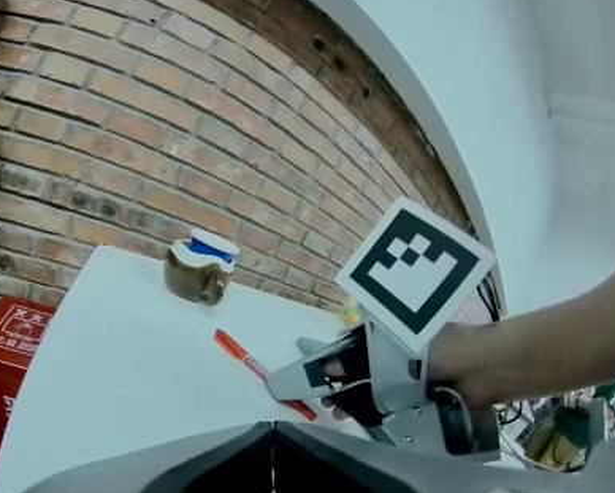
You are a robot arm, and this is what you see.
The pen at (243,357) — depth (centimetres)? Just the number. 22.6
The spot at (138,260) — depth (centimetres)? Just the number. 33.6
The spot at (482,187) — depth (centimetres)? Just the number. 97.1
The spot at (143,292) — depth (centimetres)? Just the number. 25.0
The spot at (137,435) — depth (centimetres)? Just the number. 8.6
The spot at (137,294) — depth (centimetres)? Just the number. 23.7
